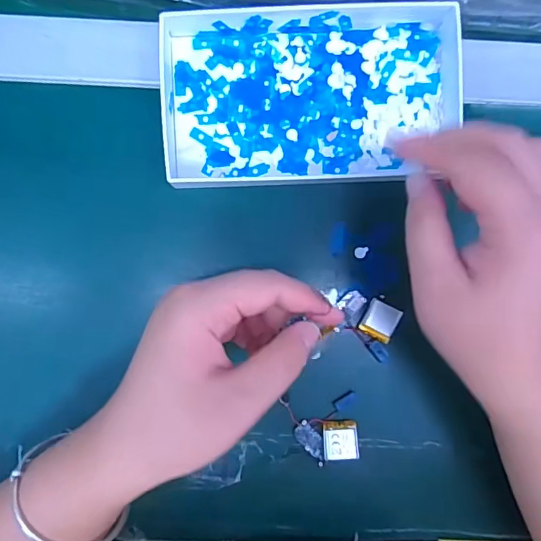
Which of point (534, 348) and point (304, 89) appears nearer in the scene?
point (534, 348)

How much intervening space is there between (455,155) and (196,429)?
16.4 centimetres

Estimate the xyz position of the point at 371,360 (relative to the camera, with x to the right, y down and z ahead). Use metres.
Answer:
(0.064, 0.058, 0.296)

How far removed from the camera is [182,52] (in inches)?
11.32

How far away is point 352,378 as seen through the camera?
297mm

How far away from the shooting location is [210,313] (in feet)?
0.651

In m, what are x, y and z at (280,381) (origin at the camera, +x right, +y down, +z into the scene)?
(0.004, 0.049, 0.201)

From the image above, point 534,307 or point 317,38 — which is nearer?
point 534,307

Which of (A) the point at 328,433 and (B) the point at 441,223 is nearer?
(B) the point at 441,223

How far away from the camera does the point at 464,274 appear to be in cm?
20.9

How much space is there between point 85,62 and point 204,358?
1.524ft

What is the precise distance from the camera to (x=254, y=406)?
0.635ft

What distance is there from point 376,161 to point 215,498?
0.801 ft

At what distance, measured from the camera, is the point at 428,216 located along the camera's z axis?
22.2cm

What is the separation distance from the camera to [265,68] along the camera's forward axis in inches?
11.45

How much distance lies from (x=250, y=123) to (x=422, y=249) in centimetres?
13.9

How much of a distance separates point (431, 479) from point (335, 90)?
0.841 feet

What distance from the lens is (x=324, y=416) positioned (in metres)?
0.296

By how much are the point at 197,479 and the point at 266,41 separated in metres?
0.281

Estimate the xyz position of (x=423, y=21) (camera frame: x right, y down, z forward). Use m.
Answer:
(0.094, -0.155, 0.292)

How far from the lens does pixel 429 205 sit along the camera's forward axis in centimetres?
22.3
